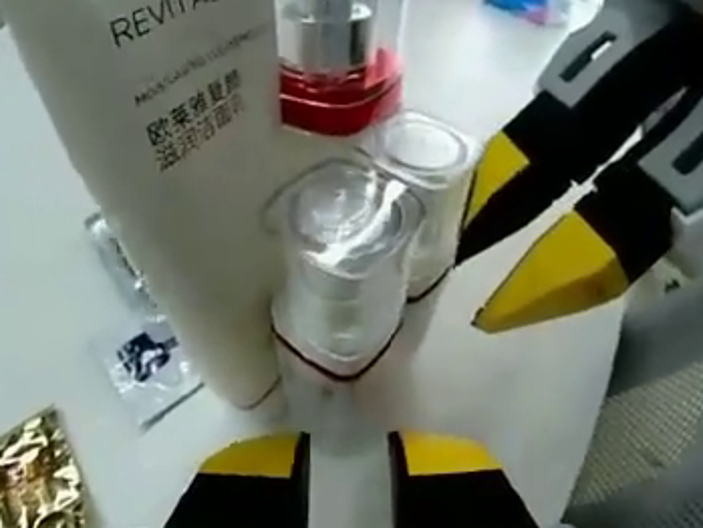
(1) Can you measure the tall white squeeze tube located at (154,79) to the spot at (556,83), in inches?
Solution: Approximately 4.9 in.
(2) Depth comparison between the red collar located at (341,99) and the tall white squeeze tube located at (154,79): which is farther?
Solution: The red collar is further away.
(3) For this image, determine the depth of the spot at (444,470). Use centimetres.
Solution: Somewhere near 8.4 cm.
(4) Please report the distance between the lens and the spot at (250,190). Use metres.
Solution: 0.088 m, roughly.
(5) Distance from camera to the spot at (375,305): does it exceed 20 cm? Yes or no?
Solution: No
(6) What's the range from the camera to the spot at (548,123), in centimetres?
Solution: It's about 12.3 cm away.
